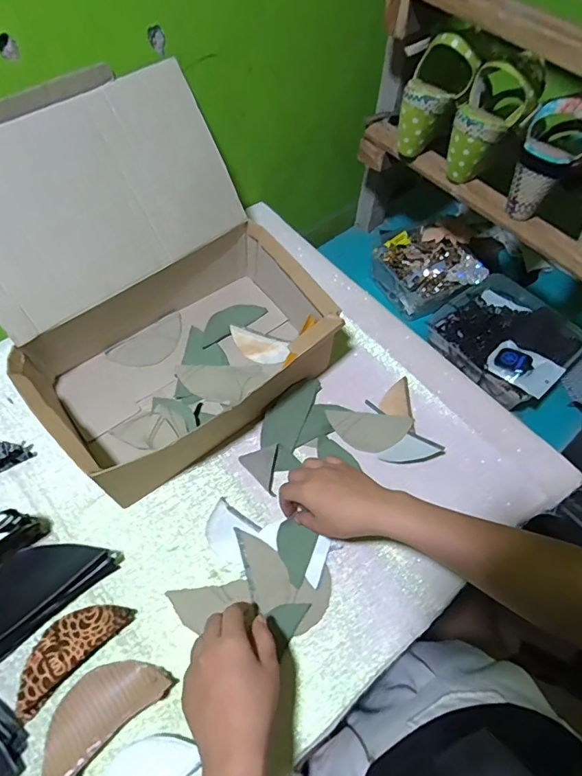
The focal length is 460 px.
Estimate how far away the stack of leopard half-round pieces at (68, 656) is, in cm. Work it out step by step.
Edges: (17, 715), (128, 607)
Physical span ≈ 15.1 cm
Apparent span = √((128 − 17)² + (715 − 607)²) = 155 px
Distance = focal length × physical span ÷ apparent span = 460 × 15.1 ÷ 155 = 44.8 cm
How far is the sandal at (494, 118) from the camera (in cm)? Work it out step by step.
Edges: (526, 52), (456, 184)
Physical span ≈ 19.2 cm
Apparent span = √((526 − 456)² + (184 − 52)²) = 149 px
Distance = focal length × physical span ÷ apparent span = 460 × 19.2 ÷ 149 = 59.3 cm
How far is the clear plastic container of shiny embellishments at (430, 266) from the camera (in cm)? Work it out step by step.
Edges: (383, 293), (462, 243)
Physical span ≈ 16.9 cm
Apparent span = √((462 − 383)² + (293 − 243)²) = 93 px
Distance = focal length × physical span ÷ apparent span = 460 × 16.9 ÷ 93 = 83.6 cm
